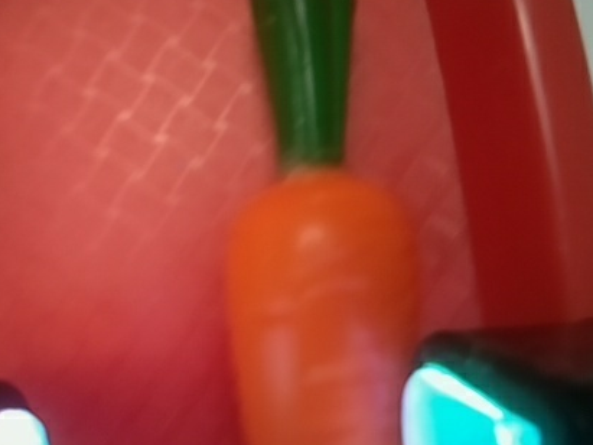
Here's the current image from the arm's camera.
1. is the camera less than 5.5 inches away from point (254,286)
Yes.
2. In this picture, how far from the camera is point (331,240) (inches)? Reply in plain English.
3.1 inches from the camera.
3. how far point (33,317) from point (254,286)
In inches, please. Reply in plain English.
It comes to 1.9 inches.
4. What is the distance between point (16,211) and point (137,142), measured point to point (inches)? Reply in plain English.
About 1.2 inches apart.
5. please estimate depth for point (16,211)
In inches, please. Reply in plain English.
It's about 3.6 inches away.
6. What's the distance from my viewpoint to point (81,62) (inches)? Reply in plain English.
About 3.7 inches.
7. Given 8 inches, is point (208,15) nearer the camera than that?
Yes.
